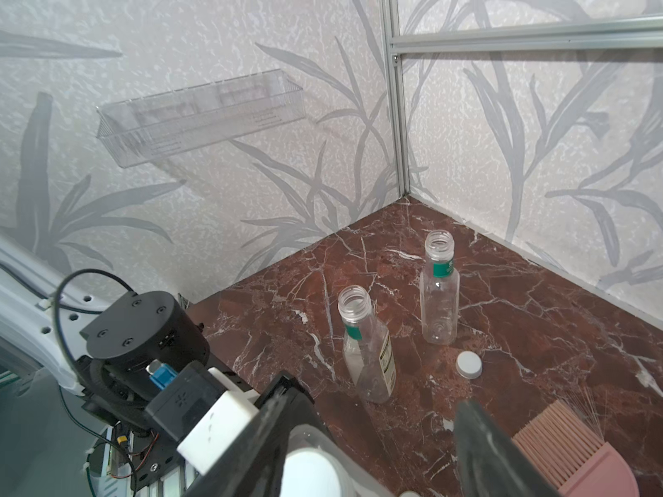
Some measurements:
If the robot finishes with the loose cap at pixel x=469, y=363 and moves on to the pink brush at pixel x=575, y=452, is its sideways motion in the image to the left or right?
right
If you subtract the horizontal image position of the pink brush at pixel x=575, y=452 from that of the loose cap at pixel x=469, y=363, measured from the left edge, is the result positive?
no
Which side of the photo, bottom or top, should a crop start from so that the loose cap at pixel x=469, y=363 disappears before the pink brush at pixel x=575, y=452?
top
